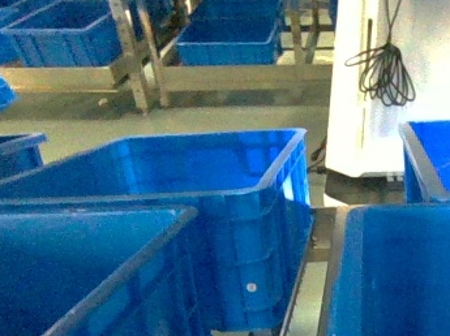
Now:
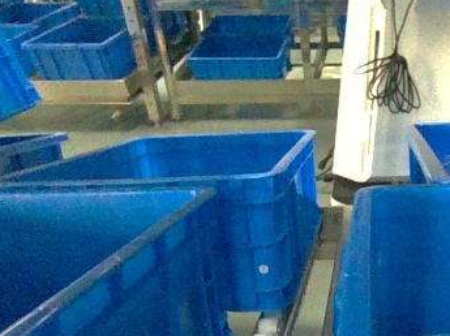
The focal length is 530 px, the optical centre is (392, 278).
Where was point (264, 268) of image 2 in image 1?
[252, 287]
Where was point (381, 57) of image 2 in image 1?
[374, 48]
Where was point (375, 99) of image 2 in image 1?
[367, 91]
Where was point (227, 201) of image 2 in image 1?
[211, 218]
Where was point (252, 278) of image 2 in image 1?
[239, 297]
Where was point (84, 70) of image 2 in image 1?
[67, 57]
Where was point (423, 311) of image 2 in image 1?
[419, 335]
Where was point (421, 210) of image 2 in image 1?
[417, 231]
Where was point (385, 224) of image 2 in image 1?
[378, 246]
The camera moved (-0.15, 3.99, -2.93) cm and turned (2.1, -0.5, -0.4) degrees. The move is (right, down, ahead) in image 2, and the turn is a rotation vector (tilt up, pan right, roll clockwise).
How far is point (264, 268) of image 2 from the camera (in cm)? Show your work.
In image 1: (252, 287)
Lens distortion: small
Without the rotation = (252, 287) rotated by (-2.1, 0.5, 0.4) degrees = (257, 305)
Parallax in y = 305 - 268 = 37 px
Pixels from centre = 305 - 278 = 27 px
Depth = (focal length · move down - pixels from centre · move ahead) / parallax = (530 · 3.99 - 27 · (-2.93)) / 37 = (2114.7 - (-79.11)) / 37 = 2193.81 / 37 = 59.3 cm
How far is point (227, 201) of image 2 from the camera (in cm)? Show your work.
In image 1: (211, 218)
Lens distortion: small
Without the rotation = (211, 218) rotated by (-2.1, 0.5, 0.4) degrees = (217, 237)
Parallax in y = 237 - 201 = 36 px
Pixels from centre = 237 - 278 = -41 px
Depth = (focal length · move down - pixels from centre · move ahead) / parallax = (530 · 3.99 - (-41) · (-2.93)) / 36 = (2114.7 - 120.13) / 36 = 1994.57 / 36 = 55.4 cm
